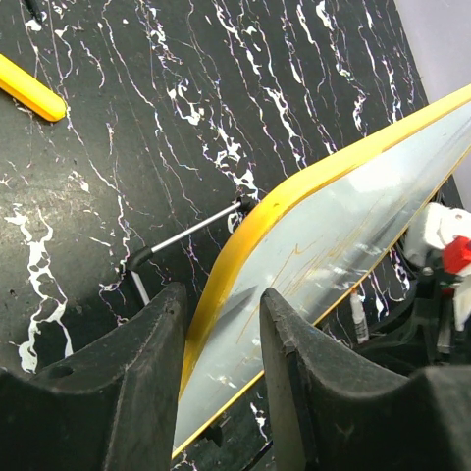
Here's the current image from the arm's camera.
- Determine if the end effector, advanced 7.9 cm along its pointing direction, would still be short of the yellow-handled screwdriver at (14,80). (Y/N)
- Y
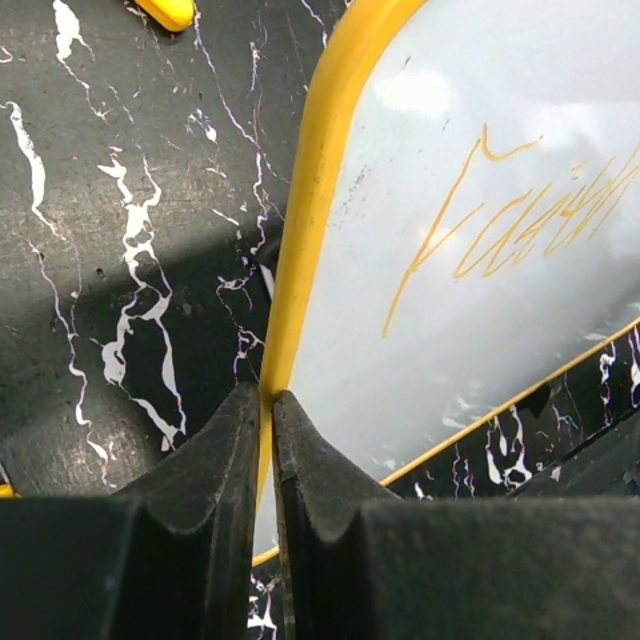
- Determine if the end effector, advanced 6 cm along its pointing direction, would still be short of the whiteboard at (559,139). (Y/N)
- N
